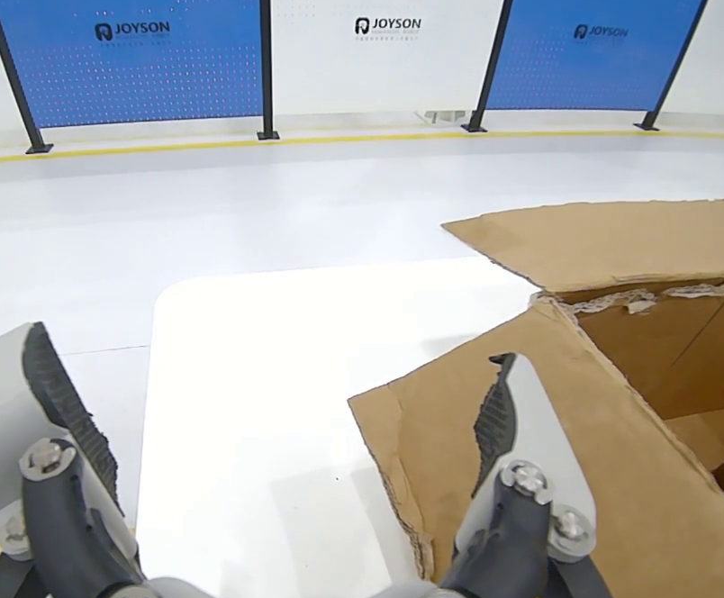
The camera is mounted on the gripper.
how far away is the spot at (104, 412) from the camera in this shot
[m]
Approximately 1.094 meters.

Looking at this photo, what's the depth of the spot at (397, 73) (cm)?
Approximately 288.6 centimeters.

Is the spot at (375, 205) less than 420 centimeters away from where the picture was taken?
Yes.

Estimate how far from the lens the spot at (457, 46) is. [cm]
Approximately 291.7 centimeters.

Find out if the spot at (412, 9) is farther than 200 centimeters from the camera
Yes.

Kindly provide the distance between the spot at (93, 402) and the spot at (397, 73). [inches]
Approximately 104.4 inches.

